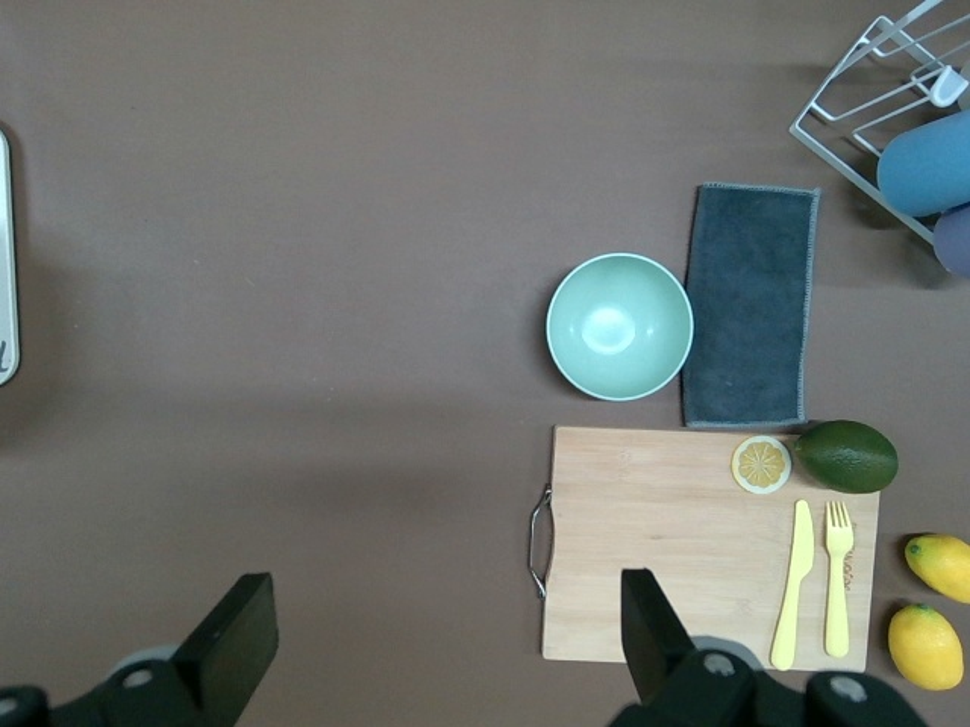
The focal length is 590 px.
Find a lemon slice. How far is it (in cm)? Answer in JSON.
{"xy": [763, 461], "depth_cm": 57.5}
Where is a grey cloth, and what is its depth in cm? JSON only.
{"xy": [752, 243], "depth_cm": 57.5}
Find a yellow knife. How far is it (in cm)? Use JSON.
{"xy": [804, 541], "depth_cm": 58.0}
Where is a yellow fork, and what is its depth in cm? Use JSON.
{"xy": [837, 514], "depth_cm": 57.9}
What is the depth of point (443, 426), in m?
0.584
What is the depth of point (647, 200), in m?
0.576
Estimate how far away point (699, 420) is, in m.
0.578
